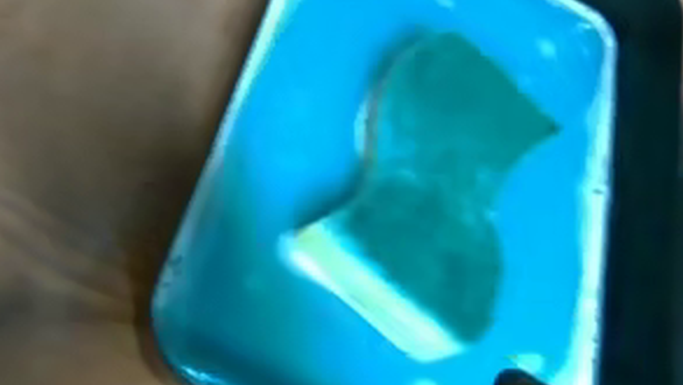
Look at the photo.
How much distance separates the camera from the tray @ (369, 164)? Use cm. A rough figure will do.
29 centimeters
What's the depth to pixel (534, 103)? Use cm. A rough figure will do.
32 centimeters
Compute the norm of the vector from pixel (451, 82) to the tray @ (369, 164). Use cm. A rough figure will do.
5 centimeters
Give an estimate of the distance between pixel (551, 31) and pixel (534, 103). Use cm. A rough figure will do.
7 centimeters
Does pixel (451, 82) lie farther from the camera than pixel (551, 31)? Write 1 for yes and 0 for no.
0
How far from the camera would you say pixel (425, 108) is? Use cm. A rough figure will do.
30 centimeters
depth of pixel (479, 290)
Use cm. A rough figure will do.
28 centimeters
